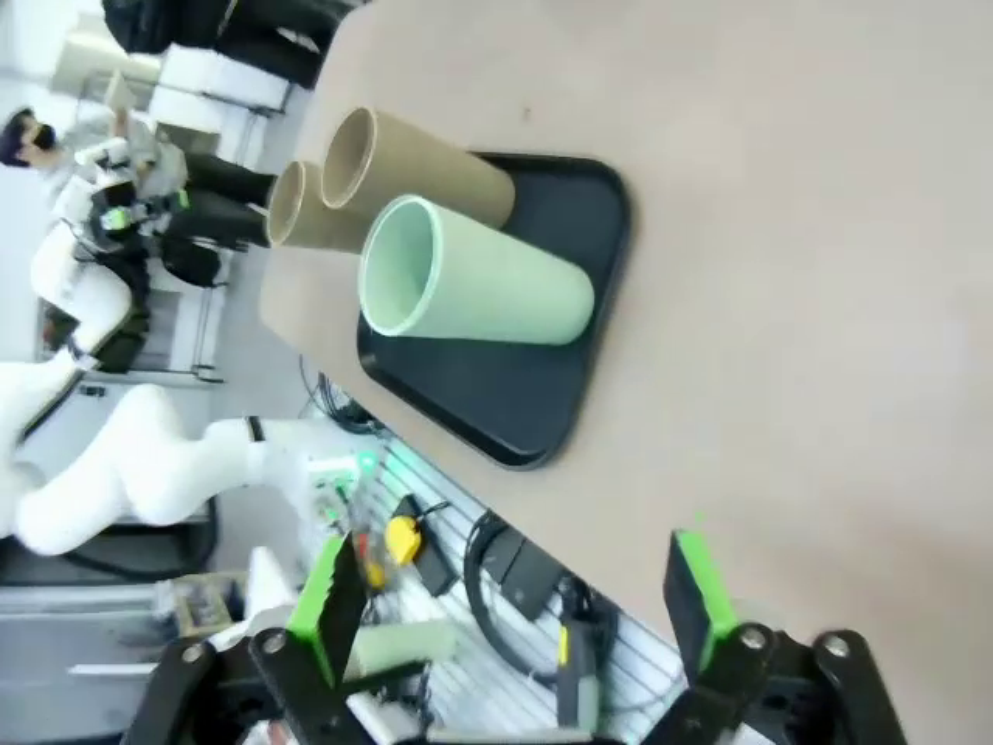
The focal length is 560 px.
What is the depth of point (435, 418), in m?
0.539
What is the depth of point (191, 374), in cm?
395.1
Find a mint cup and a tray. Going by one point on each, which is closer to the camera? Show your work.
Mint cup: at (439, 275), depth ≈ 30.9 cm
Tray: at (508, 399), depth ≈ 48.5 cm
Depths: 30.9 < 48.5
Answer: mint cup
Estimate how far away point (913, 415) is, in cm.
25.7
